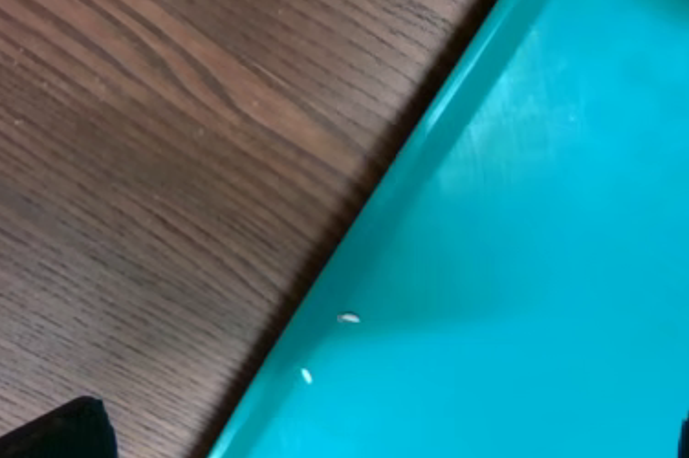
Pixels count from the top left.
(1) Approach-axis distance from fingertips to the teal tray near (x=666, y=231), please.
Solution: 4.7 inches
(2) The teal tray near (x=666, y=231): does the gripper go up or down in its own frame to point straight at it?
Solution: Down
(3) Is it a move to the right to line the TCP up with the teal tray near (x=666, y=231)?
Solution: Yes
